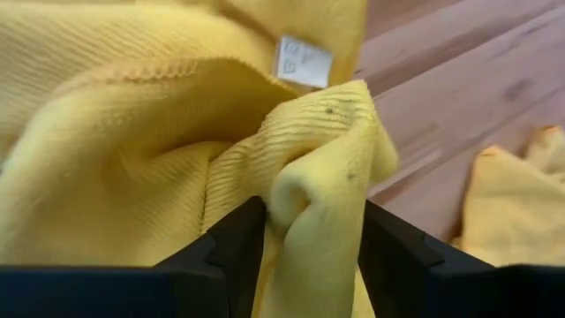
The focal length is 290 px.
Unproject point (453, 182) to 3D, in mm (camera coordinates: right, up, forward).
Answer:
(182, -22, 307)

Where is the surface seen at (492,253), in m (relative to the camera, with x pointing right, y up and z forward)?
(0.222, -0.098, 0.303)

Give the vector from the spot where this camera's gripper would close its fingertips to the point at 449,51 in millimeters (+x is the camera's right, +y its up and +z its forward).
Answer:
(137, 117, 144)

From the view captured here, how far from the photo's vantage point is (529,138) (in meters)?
0.333

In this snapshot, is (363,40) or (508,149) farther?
(508,149)

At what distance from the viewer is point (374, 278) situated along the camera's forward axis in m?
0.084

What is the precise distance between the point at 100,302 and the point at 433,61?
285 millimetres

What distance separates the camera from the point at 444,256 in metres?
0.063

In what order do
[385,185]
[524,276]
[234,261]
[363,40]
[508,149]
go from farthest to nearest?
[508,149] → [385,185] → [363,40] → [234,261] → [524,276]

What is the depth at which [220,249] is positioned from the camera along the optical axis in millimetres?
65

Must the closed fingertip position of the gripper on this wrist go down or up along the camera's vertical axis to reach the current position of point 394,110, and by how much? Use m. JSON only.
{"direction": "up", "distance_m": 0.064}

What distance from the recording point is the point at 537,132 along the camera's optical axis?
1.081 feet

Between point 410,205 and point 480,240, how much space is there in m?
0.089

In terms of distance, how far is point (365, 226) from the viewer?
8.7 cm

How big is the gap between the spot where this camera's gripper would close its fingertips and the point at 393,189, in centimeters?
19.3

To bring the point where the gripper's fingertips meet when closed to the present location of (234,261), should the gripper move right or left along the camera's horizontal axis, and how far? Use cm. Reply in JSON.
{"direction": "left", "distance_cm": 2.1}

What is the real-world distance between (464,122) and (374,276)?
266 millimetres

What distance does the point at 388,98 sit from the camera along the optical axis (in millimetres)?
244

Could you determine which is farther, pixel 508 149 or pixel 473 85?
pixel 508 149

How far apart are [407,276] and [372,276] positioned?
2.0 centimetres

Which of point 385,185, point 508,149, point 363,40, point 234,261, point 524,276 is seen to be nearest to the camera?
point 524,276

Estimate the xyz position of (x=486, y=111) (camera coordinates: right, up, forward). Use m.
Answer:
(0.210, 0.052, 0.294)

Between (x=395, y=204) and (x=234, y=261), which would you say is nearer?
(x=234, y=261)

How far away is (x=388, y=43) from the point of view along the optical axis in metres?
0.228

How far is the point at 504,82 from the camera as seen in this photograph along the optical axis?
0.955 feet

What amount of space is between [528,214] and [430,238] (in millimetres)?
318

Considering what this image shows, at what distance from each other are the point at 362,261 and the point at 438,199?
256mm
